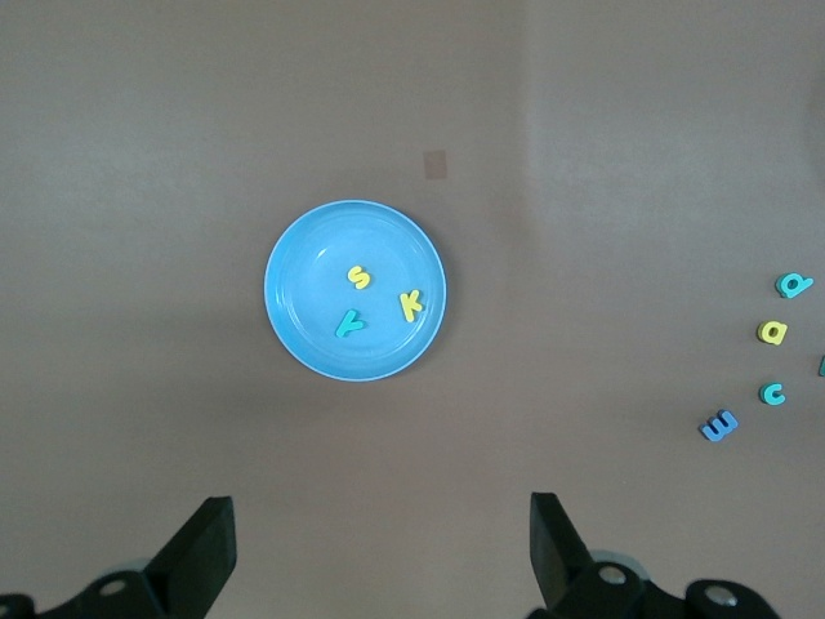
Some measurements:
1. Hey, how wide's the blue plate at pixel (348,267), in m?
Best guess: 0.197 m.
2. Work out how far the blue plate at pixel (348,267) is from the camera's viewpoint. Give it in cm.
Approximately 55.8 cm.
